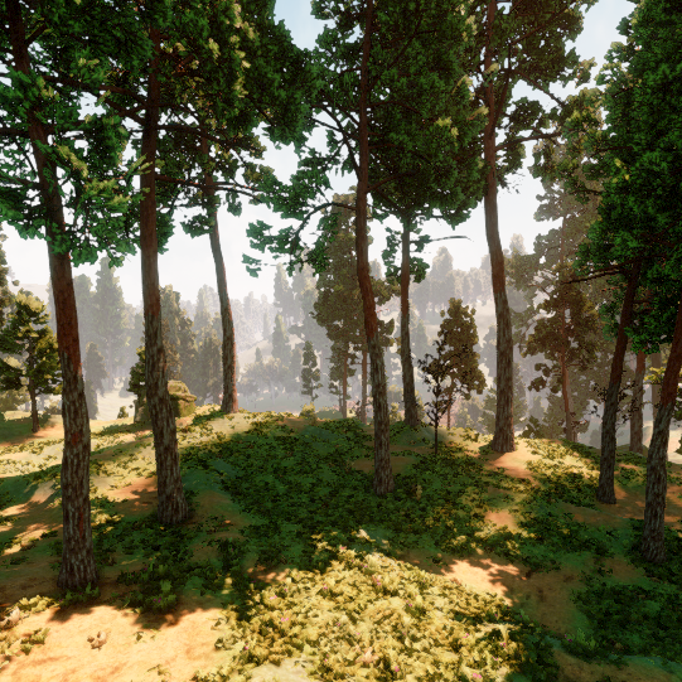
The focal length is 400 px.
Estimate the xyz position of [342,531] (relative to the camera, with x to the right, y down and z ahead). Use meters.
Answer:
(0.08, 7.22, 14.82)

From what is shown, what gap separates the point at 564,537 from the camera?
15940 mm

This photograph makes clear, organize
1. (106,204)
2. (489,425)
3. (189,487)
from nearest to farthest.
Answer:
(106,204)
(189,487)
(489,425)

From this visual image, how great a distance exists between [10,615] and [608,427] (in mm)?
23743

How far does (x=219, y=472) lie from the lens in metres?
18.4

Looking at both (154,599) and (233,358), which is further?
(233,358)

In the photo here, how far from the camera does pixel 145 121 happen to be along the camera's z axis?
48.3ft

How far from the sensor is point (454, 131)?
641 inches

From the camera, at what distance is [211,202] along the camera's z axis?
25170mm

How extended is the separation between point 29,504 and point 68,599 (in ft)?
29.7

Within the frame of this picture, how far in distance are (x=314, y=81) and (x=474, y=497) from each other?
18742 millimetres

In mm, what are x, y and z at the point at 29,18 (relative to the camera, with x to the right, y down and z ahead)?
(-9291, -9606, 13008)

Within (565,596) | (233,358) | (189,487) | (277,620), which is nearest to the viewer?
(277,620)

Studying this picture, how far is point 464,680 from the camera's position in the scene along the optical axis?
7.55 metres

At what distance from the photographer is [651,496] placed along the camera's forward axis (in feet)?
48.3

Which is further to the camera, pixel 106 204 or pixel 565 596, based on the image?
pixel 565 596

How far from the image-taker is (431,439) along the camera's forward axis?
89.1 feet

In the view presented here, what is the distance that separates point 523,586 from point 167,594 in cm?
1142

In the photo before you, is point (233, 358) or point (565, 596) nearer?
point (565, 596)

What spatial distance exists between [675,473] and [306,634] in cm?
2715

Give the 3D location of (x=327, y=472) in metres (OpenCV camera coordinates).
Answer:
(-0.66, 6.68, 20.06)

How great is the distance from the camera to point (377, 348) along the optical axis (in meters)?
18.5

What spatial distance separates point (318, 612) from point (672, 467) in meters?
28.4
